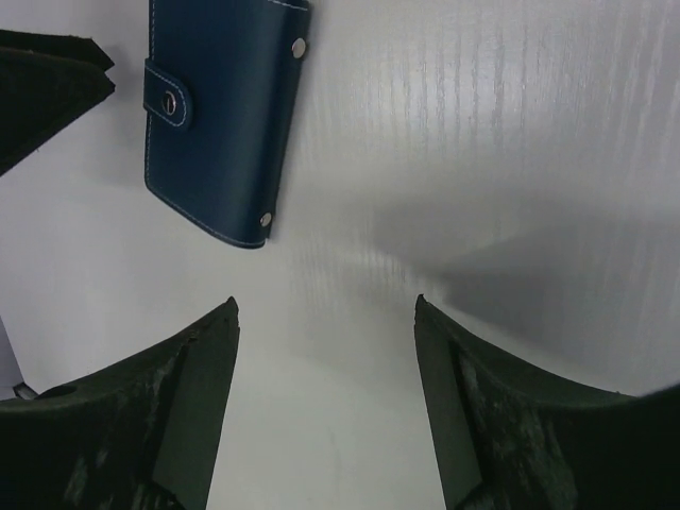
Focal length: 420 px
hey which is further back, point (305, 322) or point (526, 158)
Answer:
point (305, 322)
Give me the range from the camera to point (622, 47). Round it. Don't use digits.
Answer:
eleven centimetres
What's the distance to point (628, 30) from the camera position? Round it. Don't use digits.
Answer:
ten centimetres
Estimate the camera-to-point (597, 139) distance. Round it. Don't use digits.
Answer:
eleven centimetres
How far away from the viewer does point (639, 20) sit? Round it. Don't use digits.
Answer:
ten centimetres
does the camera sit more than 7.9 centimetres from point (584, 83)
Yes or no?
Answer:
yes
